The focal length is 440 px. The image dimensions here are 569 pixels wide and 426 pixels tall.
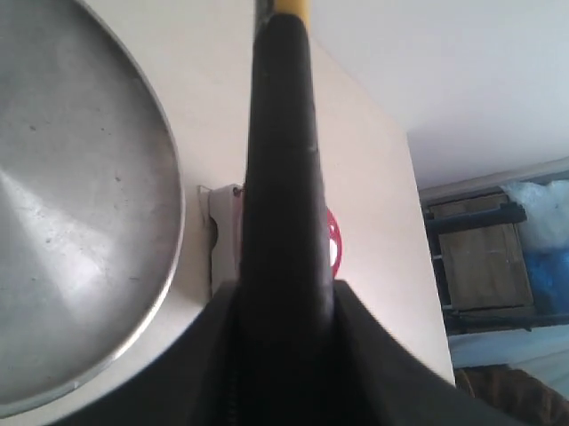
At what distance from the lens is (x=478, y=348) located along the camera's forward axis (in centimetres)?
207.7

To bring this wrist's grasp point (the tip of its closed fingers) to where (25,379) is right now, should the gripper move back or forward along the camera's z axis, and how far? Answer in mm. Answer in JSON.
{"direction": "forward", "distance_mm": 54}

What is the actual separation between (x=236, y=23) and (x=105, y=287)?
0.949 ft

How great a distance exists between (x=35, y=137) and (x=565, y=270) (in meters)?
3.999

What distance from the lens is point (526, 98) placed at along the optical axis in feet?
2.811

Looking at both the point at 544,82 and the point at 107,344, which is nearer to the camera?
the point at 107,344

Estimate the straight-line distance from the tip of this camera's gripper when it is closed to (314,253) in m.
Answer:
0.034

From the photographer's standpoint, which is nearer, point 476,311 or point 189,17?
point 189,17

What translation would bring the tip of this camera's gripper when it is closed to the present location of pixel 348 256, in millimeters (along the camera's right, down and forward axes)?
(77, 44, 403)

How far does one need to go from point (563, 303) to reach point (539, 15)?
11.497 feet

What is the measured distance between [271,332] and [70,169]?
179mm

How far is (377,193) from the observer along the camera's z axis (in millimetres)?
683

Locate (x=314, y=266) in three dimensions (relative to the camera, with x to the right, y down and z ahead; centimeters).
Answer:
(0.6, 1.5, 9.1)

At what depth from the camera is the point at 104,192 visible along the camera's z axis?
0.238m

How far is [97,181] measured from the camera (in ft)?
0.773

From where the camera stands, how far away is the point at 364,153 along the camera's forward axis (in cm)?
67.2

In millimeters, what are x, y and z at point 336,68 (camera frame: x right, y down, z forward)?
(79, -184, 647)

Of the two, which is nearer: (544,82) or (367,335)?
(367,335)

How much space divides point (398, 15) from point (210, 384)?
1.915 feet

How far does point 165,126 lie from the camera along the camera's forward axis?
27.0cm

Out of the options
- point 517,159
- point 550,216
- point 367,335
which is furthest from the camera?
point 550,216

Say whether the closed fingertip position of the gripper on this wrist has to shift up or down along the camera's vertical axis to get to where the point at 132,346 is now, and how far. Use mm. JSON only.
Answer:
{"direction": "down", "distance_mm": 49}

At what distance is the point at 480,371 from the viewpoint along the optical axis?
118.7cm

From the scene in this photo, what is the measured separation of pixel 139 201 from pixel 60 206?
0.151 feet

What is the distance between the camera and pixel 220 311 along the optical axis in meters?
0.095

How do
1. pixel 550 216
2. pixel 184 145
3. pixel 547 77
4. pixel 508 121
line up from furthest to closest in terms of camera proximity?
pixel 550 216 > pixel 508 121 > pixel 547 77 > pixel 184 145

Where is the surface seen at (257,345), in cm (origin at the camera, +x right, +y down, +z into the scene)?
(-0.5, 3.0, 8.5)
